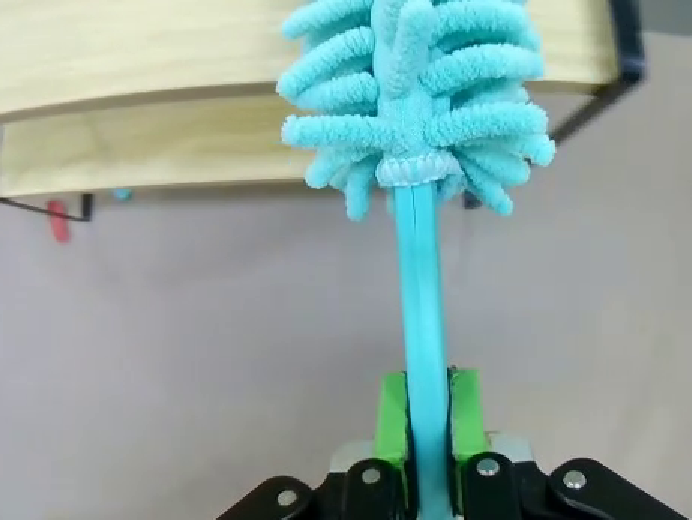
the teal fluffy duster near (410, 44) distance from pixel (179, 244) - 0.466 m.
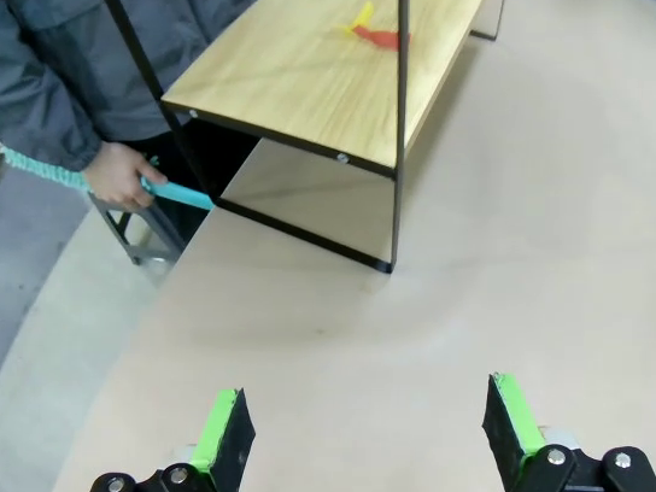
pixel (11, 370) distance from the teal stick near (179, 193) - 1.250 m.
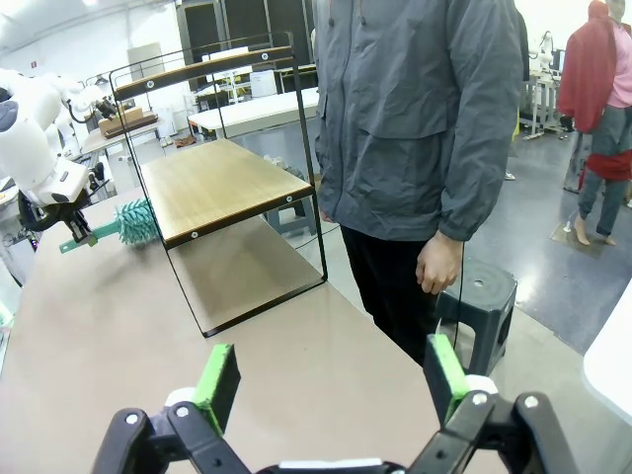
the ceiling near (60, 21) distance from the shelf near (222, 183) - 5.966 m.
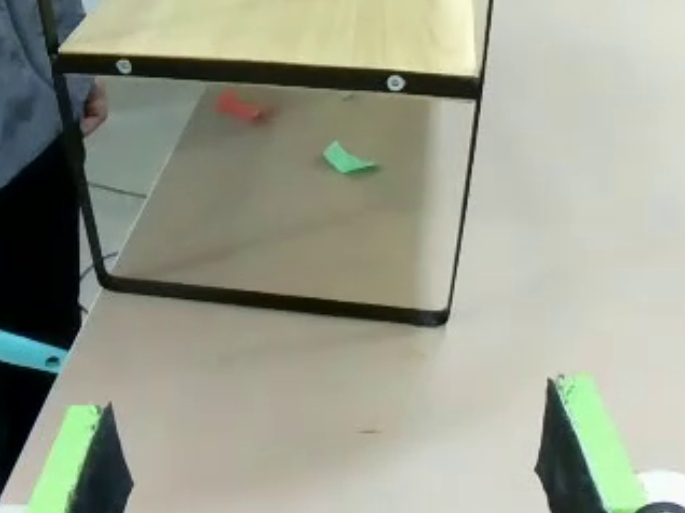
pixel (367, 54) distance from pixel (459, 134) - 0.252 m.
